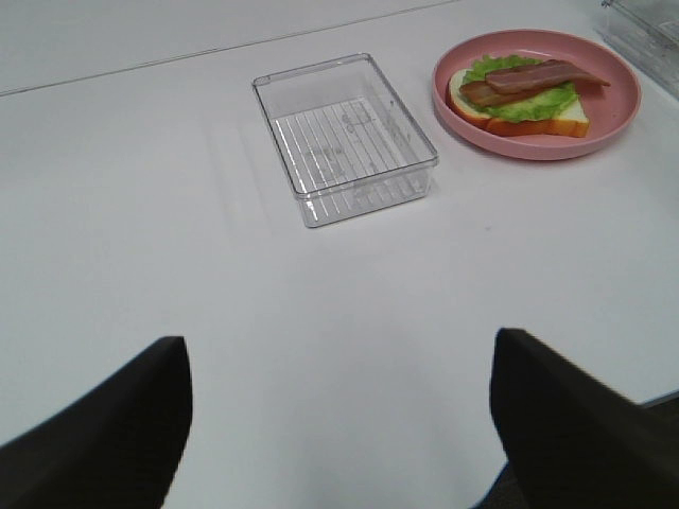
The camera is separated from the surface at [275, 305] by 426 millimetres.
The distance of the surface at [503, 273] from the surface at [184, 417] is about 363 millimetres.
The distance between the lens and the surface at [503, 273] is 434 millimetres.
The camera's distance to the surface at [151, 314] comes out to 427 millimetres.
